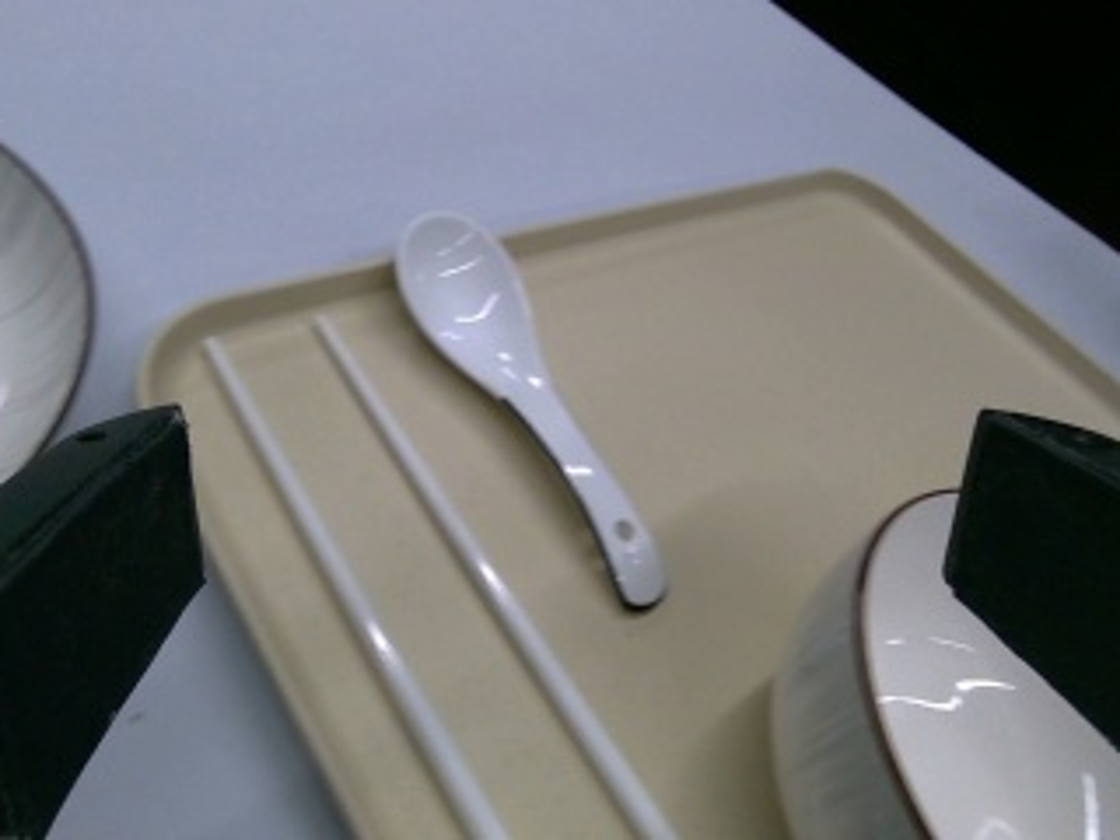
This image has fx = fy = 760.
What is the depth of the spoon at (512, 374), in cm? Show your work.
True size ~ 13.5 cm
Endpoints: (423, 219), (646, 608)
Apparent size = sqrt((646 - 423)**2 + (608 - 219)**2) = 448 px
Depth = focal length * true size / apparent size = 760 * 13.5 / 448 = 22.9 cm
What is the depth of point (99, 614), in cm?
7.0
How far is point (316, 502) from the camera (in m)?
0.19
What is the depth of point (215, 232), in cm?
24.6
